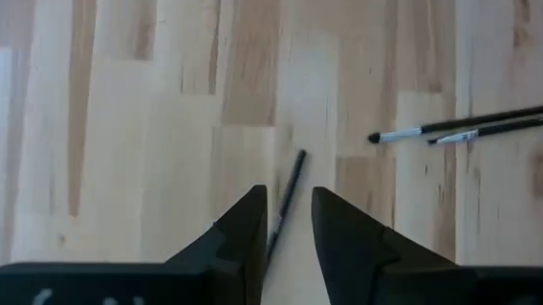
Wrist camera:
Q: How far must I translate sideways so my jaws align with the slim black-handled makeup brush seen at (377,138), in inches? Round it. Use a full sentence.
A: The side offset from the fingertips to the slim black-handled makeup brush seen at (377,138) works out to 3 inches right.
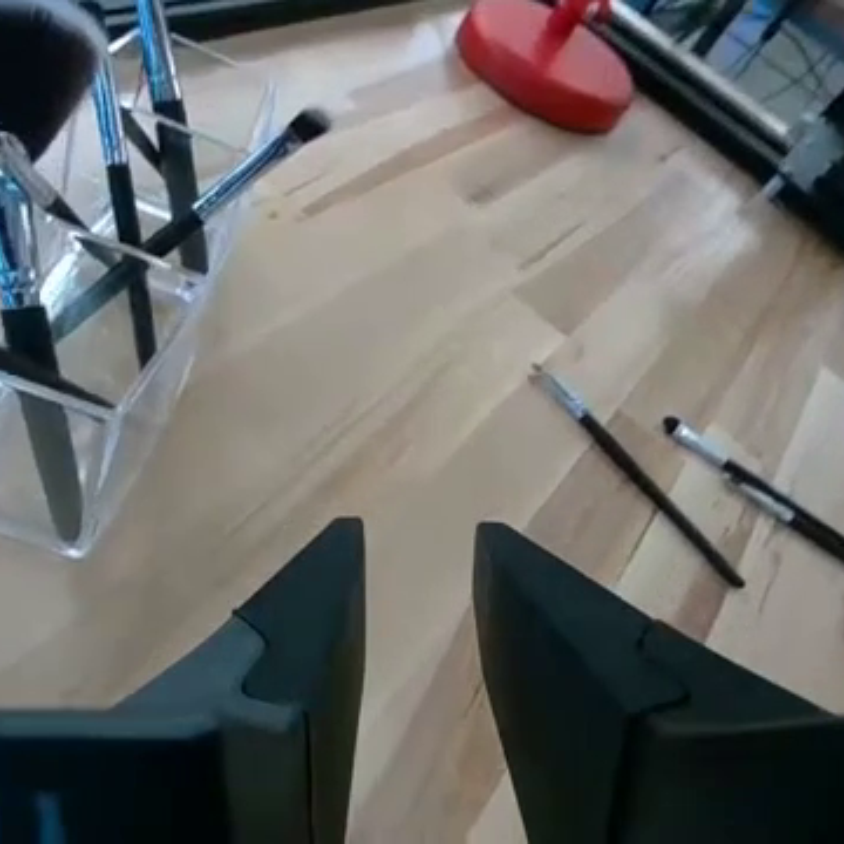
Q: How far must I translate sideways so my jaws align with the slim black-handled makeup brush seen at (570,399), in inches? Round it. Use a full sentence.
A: The side offset from the fingertips to the slim black-handled makeup brush seen at (570,399) works out to 4 inches right.
